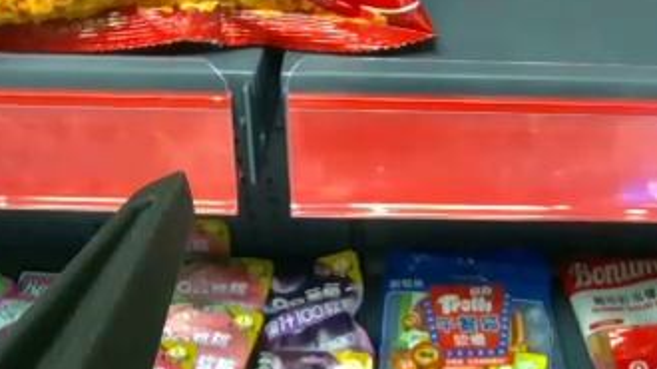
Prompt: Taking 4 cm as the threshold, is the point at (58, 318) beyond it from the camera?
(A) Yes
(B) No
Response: A

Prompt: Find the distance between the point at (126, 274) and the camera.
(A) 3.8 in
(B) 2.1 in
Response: A

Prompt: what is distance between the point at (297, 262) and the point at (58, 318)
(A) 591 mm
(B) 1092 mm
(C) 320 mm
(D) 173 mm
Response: A

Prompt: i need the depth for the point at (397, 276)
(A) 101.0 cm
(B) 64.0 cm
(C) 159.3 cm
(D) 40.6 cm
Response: B

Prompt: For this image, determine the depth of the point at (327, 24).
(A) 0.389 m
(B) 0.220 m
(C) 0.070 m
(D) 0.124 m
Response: B

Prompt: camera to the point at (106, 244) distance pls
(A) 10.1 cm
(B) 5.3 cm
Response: A

